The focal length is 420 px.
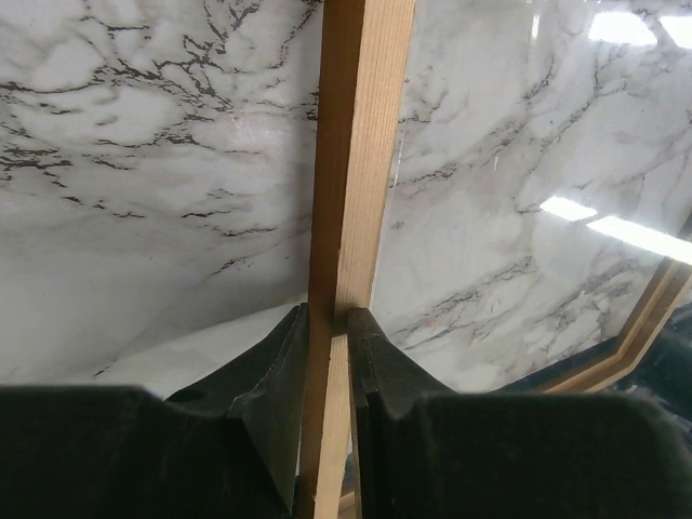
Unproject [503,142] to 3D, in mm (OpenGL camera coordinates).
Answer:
(63, 50, -171)

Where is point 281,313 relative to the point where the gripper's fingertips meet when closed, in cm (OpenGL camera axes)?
(-1.9, 0.0, -1.1)

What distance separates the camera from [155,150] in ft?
0.355

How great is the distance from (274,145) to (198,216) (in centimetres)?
3.0

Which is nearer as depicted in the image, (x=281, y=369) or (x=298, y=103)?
(x=281, y=369)

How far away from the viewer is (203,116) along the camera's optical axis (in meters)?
0.110

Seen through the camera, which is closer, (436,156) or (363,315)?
(363,315)

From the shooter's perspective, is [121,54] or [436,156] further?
[436,156]

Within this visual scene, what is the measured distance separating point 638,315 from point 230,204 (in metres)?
0.387

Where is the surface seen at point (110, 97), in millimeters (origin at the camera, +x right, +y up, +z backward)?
(-55, 39, -98)

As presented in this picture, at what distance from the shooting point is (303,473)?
0.205 m

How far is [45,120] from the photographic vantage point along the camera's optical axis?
0.094 m

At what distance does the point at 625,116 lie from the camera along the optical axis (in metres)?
0.205

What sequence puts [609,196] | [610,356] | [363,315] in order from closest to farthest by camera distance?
[363,315] → [609,196] → [610,356]

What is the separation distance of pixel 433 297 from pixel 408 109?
0.313 ft

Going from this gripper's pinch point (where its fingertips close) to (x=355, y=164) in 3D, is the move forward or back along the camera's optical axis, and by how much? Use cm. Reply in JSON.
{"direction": "back", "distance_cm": 2.8}

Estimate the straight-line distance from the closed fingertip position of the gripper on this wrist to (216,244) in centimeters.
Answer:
4.6

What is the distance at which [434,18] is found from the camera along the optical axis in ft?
0.418

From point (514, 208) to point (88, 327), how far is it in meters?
0.178

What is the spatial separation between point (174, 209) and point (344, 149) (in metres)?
0.051

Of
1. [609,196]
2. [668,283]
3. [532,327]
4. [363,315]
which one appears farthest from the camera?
[668,283]

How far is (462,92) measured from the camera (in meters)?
0.148

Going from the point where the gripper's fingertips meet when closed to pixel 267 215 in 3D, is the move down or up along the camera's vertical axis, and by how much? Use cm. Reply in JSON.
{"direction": "up", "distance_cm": 3.4}

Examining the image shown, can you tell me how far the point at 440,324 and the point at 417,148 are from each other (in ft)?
0.339

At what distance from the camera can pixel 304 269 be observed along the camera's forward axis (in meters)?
0.154

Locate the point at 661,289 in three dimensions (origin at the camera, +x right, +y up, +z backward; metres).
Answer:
(0.268, -0.021, -0.359)

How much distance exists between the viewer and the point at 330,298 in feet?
0.478
